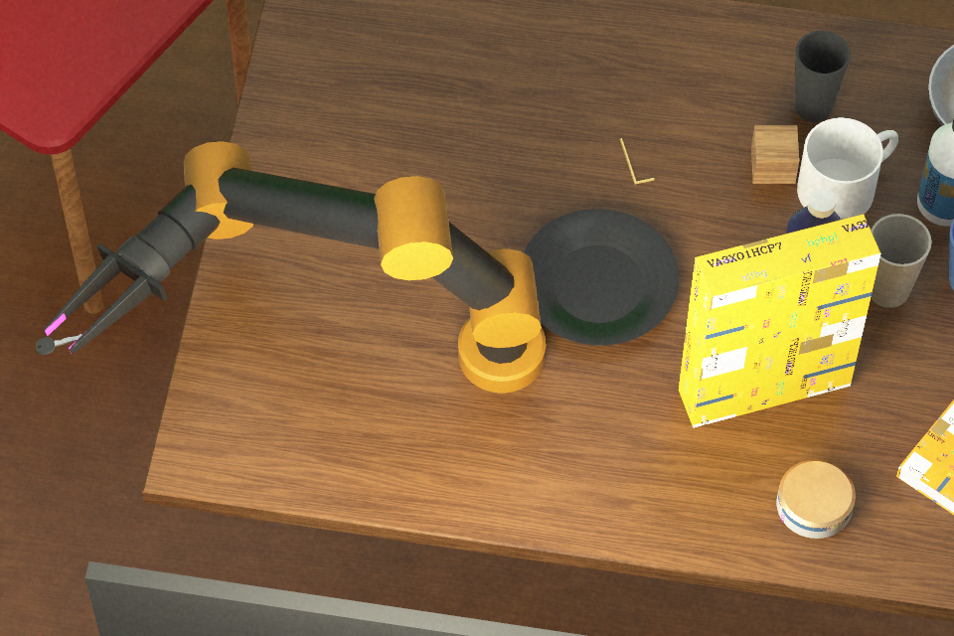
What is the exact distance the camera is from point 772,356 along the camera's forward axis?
3.223m

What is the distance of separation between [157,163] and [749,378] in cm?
151.8

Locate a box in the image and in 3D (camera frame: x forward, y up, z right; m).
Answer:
[776, 319], at (3.153, -0.002, 0.323)

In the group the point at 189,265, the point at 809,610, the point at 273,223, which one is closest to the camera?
the point at 273,223

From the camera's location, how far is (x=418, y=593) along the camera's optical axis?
13.577 ft

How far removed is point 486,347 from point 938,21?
5.289 ft

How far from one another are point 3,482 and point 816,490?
1.451 meters

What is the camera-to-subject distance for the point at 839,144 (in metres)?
3.472

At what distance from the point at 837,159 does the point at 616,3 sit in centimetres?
34.8

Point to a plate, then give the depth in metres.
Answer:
(602, 276), 3.414 metres

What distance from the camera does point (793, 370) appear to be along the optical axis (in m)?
3.267

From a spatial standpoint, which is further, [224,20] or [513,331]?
[224,20]

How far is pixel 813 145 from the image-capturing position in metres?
3.452

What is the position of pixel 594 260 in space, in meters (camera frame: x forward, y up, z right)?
(3.425, 0.067, 0.138)

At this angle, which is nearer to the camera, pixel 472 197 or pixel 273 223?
pixel 273 223

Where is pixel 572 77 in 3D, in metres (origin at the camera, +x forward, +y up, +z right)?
(3.563, 0.294, 0.117)

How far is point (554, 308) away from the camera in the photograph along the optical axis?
11.109 feet

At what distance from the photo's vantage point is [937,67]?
11.541 ft

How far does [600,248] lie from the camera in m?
3.433
